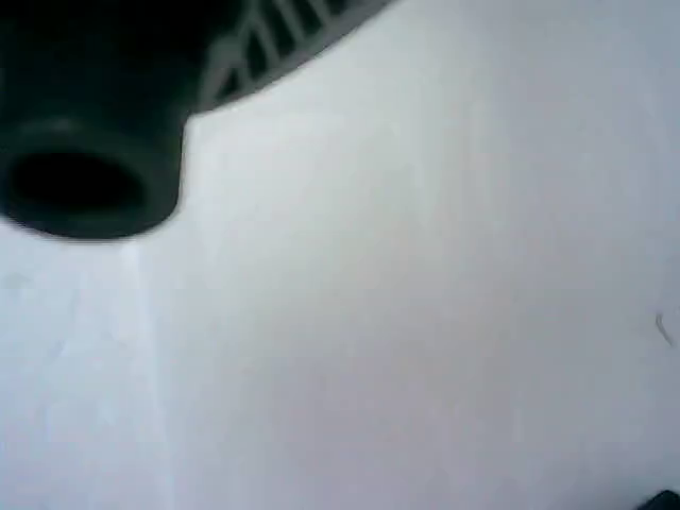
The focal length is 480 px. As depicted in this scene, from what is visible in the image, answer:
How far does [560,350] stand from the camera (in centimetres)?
24.3

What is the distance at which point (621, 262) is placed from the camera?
0.239 meters

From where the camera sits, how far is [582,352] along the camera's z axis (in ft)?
0.794

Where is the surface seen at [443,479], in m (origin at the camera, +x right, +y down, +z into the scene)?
(0.056, 0.119, 0.248)

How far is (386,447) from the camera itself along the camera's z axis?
249mm

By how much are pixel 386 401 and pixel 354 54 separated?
178 mm

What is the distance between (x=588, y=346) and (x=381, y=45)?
7.20 inches

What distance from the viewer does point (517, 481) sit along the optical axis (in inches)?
9.65

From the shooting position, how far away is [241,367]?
253 millimetres

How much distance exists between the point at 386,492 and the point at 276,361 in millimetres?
87

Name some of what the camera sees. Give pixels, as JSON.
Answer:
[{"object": "held sleeve", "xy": [84, 175]}]

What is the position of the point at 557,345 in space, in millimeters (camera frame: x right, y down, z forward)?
(112, 49, 243)

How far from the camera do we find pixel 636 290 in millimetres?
239

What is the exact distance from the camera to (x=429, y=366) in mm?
248

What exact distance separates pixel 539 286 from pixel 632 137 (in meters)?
0.086
